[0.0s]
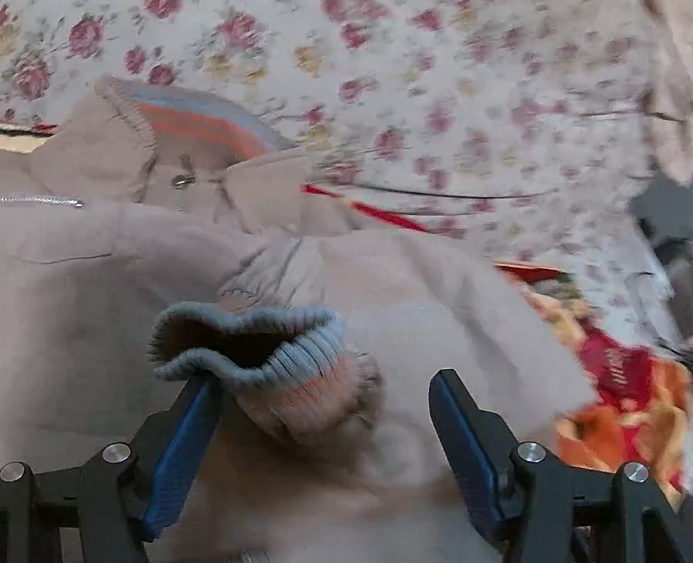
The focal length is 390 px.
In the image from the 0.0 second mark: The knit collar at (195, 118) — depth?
8.9 inches

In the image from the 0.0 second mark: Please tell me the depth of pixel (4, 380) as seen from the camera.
4.2 inches

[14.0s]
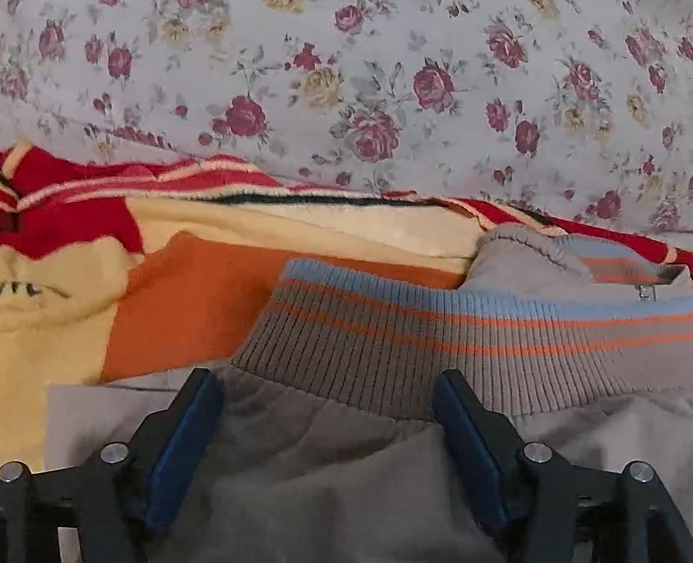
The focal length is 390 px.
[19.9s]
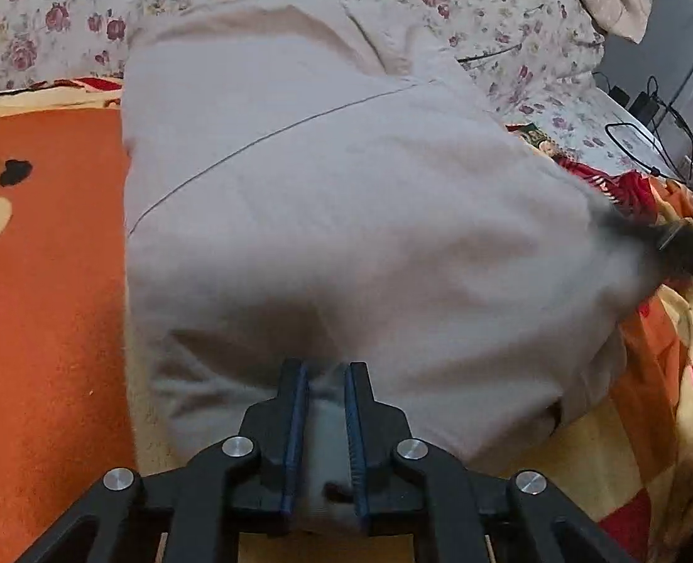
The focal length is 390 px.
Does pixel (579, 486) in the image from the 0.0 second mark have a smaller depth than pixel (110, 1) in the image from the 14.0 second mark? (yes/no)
yes

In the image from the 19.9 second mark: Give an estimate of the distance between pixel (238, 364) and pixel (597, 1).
34.4 inches

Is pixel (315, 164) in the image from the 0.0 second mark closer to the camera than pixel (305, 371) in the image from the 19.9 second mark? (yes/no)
no

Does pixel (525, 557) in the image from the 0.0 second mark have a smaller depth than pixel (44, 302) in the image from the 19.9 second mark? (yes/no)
yes

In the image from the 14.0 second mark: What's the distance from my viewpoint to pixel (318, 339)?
5.3 inches

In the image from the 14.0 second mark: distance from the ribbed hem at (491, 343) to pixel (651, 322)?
3.8 inches

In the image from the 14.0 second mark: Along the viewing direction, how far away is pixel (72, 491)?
2.3 inches

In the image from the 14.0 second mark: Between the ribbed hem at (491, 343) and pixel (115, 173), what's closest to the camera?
the ribbed hem at (491, 343)

